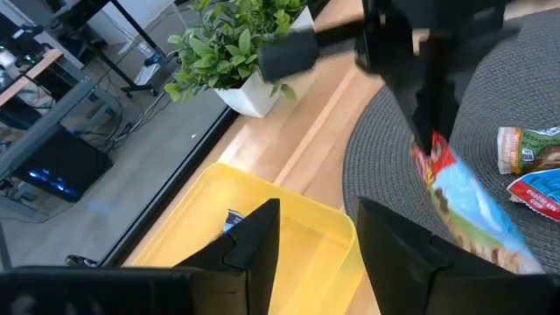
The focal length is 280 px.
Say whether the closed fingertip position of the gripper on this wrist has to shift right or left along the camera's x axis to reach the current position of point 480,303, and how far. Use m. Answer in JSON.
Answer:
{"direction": "right", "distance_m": 0.021}

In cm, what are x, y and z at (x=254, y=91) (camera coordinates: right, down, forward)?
(-4.0, -9.6, 39.6)

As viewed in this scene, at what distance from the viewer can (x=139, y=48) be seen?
3.344m

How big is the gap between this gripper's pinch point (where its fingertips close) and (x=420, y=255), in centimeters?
5.1

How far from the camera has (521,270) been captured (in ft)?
0.442

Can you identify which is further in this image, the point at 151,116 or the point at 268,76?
the point at 151,116

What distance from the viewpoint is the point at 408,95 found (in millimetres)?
166

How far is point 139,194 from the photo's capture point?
203.5 cm

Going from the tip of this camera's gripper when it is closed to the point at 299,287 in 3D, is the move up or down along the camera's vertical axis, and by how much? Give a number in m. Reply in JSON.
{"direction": "down", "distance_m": 0.096}

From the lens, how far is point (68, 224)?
7.383 ft

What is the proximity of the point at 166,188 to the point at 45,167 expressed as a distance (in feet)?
8.111

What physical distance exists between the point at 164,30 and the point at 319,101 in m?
3.753

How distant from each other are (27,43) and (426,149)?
3.240 meters

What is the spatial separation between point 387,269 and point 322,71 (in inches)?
15.68

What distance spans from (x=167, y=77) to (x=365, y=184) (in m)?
3.182

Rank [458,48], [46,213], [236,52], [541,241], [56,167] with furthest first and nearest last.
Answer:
[46,213] > [56,167] > [236,52] > [541,241] > [458,48]

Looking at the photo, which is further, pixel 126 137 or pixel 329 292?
pixel 126 137

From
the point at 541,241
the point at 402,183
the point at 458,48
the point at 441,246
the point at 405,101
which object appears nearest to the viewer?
the point at 441,246

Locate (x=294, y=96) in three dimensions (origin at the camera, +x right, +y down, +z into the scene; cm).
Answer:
(1.6, -8.8, 39.4)

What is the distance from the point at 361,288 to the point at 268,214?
18.4 centimetres

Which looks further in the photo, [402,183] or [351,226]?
[402,183]

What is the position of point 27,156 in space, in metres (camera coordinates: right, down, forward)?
(-1.936, -0.031, 2.124)

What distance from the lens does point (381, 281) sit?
78 millimetres

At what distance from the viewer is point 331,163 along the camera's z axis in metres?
0.324

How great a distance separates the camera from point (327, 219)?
0.237m

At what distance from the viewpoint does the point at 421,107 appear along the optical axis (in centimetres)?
16.9

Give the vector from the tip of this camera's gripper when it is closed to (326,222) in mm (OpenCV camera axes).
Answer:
(28, 36, 139)
